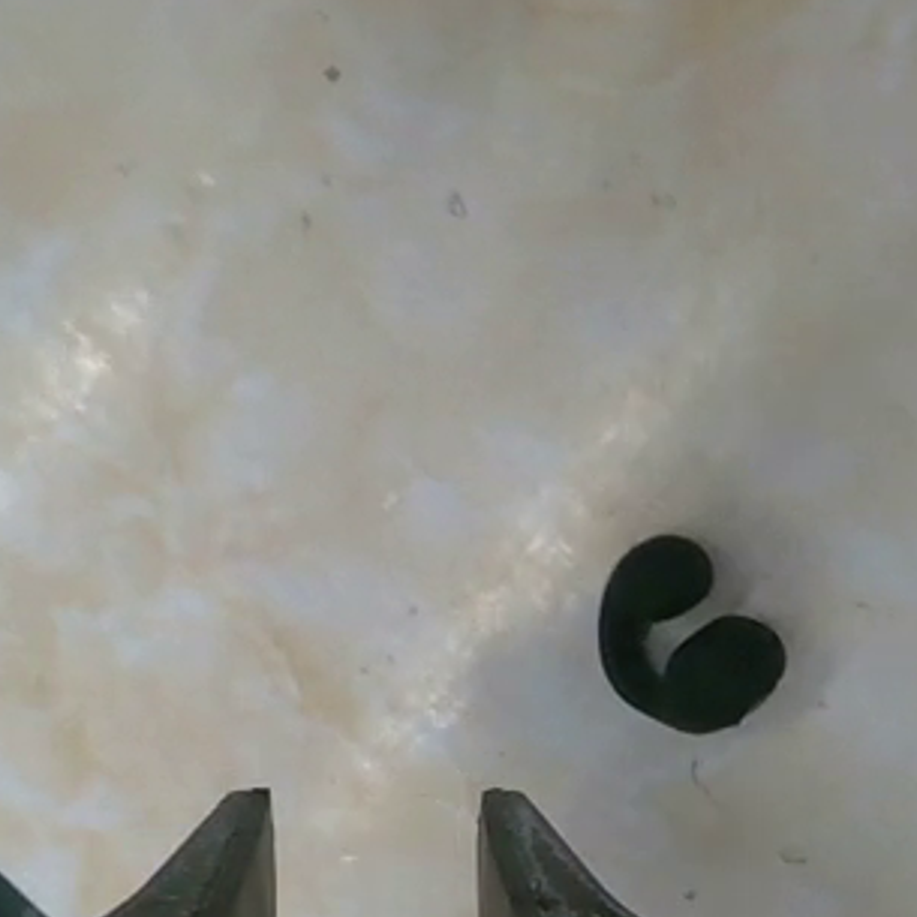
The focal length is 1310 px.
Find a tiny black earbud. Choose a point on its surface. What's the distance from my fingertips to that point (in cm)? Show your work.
Where the fingertips would meet: at (378, 820), depth ~ 14.9 cm
Tiny black earbud: at (699, 693), depth ~ 17.5 cm
Ahead = object depth - fingertip depth = 17.5 - 14.9 = 2.6 cm
Right of the fingertips ~ 4.2 cm
Down from the fingertips ~ -1.3 cm
Total distance = sqrt(ahead**2 + right**2 + down**2) = sqrt(2.6**2 + 4.2**2 + (-1.3)**2) = 5.1 cm
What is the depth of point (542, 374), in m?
0.183
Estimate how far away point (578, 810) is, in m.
0.192
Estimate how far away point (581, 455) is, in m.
0.183
